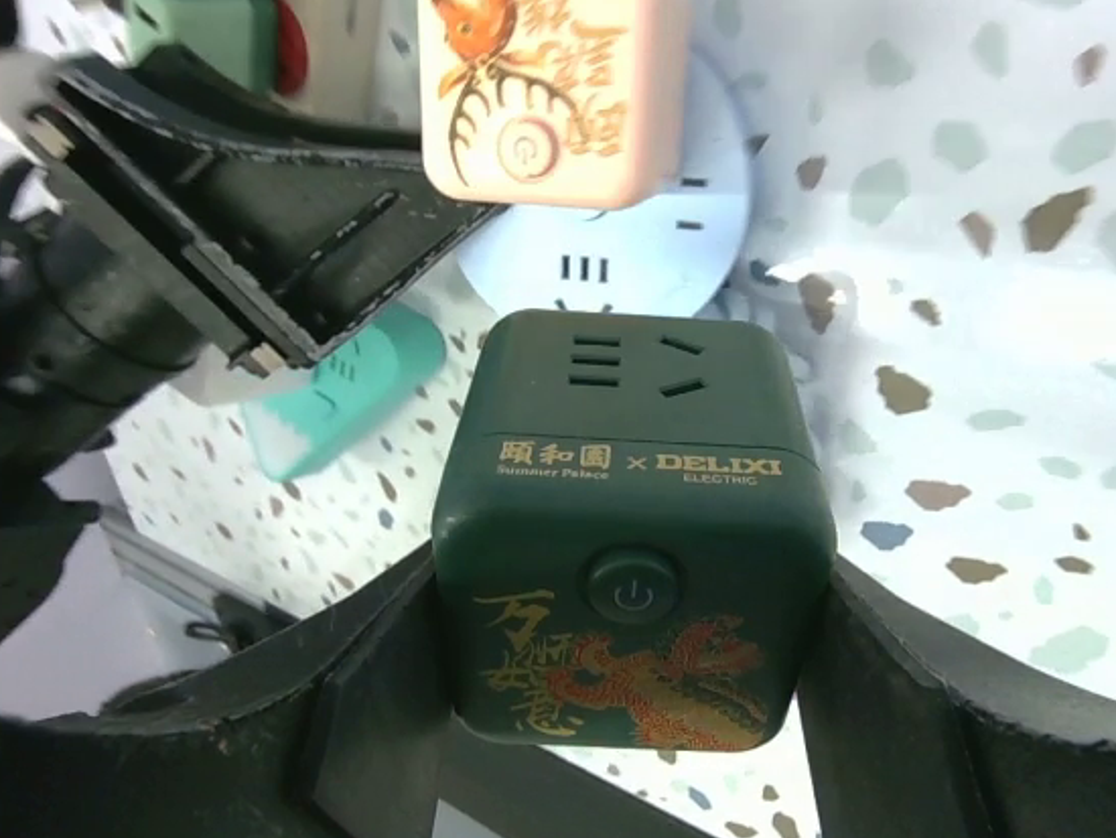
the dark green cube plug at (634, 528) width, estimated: 2.2 inches
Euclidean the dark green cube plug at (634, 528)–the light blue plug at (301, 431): 13.5 inches
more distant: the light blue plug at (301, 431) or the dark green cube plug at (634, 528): The light blue plug
